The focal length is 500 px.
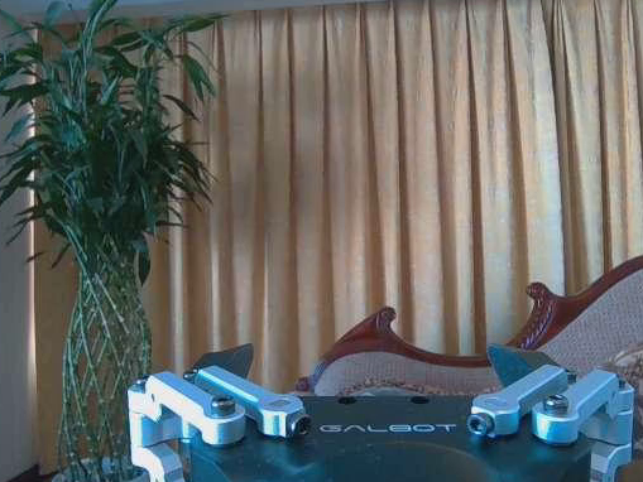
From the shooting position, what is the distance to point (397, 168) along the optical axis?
7.856 ft

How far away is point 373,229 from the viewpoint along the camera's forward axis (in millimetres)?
2411

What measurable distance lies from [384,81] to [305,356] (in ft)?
4.602

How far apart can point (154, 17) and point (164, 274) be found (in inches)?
50.87

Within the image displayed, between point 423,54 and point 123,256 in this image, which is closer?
point 123,256

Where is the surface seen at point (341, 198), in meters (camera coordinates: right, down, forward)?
(0.101, -0.207, 2.435)

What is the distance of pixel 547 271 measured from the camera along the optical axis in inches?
87.92

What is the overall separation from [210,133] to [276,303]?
91.7 centimetres

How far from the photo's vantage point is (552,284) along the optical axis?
87.02 inches

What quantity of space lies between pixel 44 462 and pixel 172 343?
0.902 meters

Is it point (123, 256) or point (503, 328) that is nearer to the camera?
point (123, 256)

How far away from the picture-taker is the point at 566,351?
1.702 meters

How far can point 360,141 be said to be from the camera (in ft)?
7.961

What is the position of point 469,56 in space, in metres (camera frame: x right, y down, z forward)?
(0.718, -0.899, 2.368)

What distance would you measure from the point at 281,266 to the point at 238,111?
0.809m

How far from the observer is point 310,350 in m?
2.438

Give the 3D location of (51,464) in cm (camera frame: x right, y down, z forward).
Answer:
(-133.2, 110.7, 251.1)

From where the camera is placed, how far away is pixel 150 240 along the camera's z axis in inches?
98.13

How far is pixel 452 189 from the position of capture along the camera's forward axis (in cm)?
234.7

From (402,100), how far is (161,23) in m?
1.265
